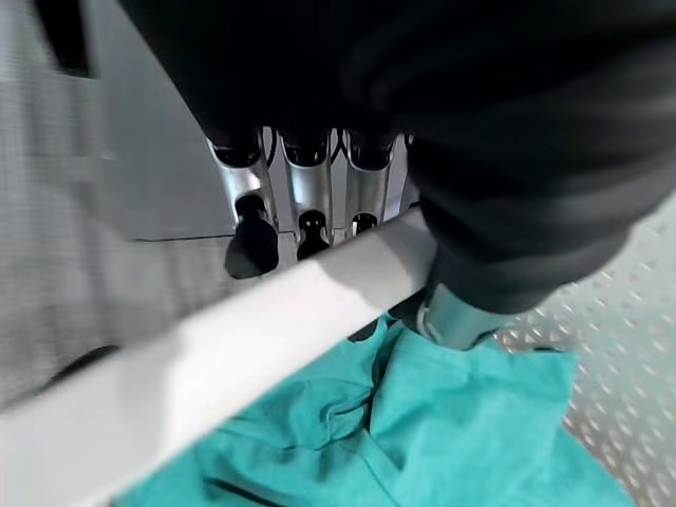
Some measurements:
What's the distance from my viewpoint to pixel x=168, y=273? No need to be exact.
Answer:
56 centimetres.
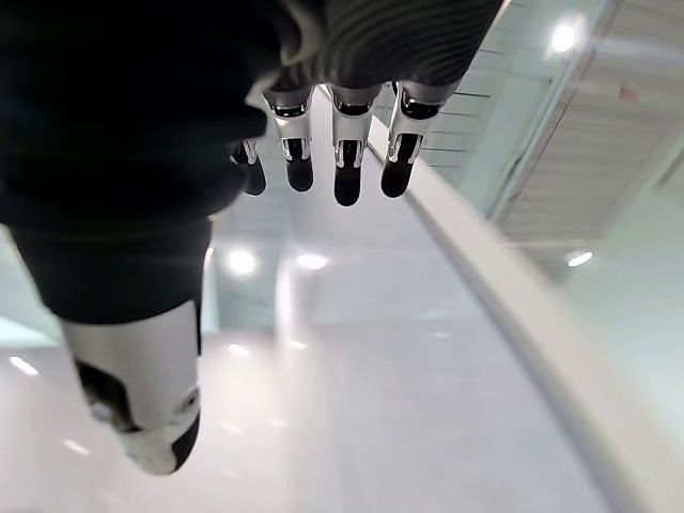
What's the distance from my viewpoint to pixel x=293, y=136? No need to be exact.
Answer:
17 centimetres.
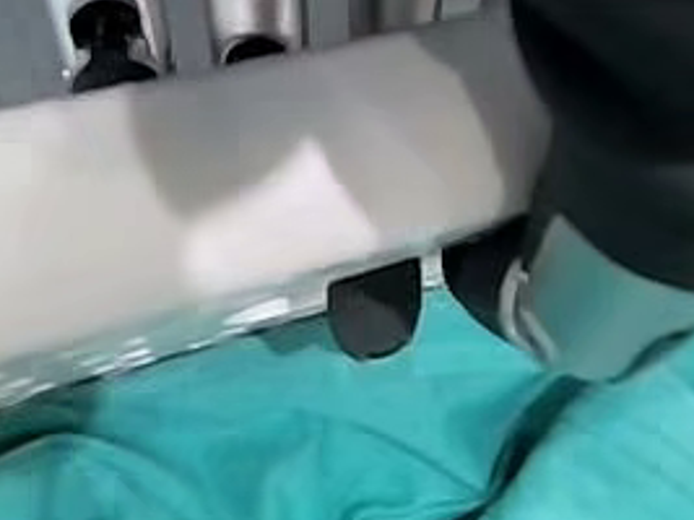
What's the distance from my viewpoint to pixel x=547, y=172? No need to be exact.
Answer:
9 centimetres.
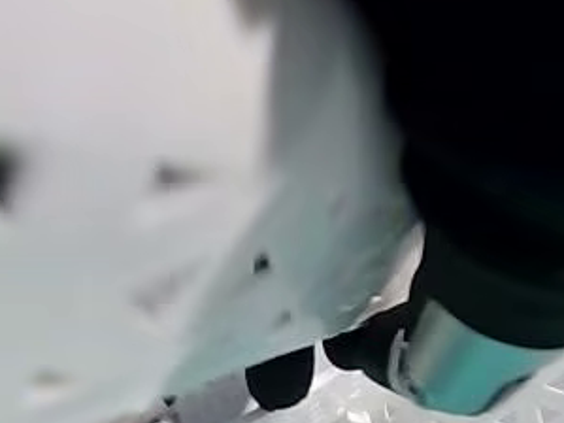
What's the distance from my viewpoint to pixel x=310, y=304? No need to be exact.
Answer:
8 centimetres.
